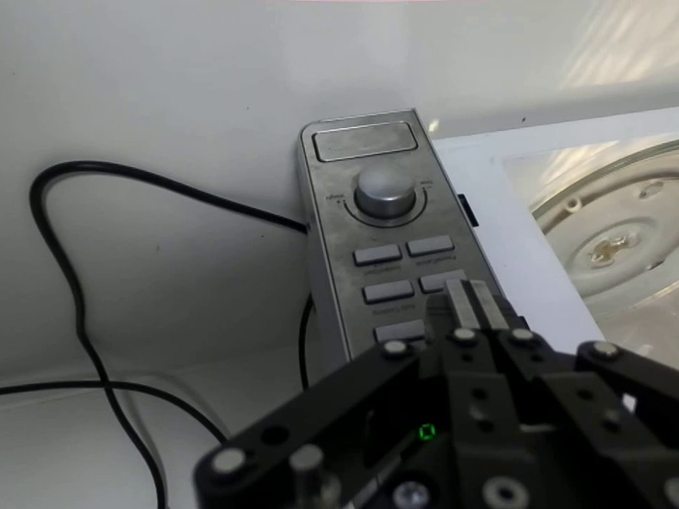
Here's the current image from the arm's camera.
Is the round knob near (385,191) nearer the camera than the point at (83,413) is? yep
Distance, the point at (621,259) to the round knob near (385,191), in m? ~0.318m
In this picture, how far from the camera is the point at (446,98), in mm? ~326mm
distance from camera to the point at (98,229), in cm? ~36.0cm
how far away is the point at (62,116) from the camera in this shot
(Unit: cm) ~28.7cm
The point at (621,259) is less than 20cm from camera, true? nope
